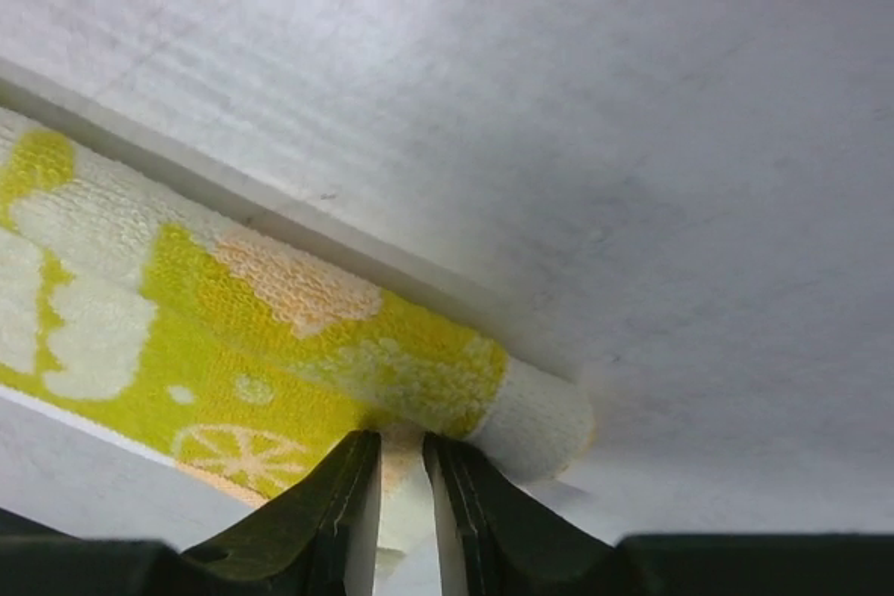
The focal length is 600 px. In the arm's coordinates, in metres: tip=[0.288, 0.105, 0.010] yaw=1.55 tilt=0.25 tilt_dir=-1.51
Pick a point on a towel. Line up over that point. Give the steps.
Towel: pixel (94, 291)
Going straight down, the gripper lands at: (396, 435)
Gap right in the picture ≈ -0.074 m
Gap up in the picture ≈ 0.029 m
Picture right, in the arm's axes = (cos(yaw), sin(yaw)) = (cos(1.55), sin(1.55)) = (0.021, 1.000)
Picture up, in the arm's axes = (-sin(yaw), cos(yaw)) = (-1.000, 0.021)
Move = gap right × picture right + gap up × picture up = -0.074 × (0.021, 1.000) + 0.029 × (-1.000, 0.021) = (-0.031, -0.073) m
Target = tip + move = (0.288, 0.105) + (-0.031, -0.073) = (0.257, 0.032) m
Distance to move = √((-0.031)² + (-0.073)²) = 0.079 m
Already lined up (within 0.02 m)? 0.079 ≥ 0.02, so no
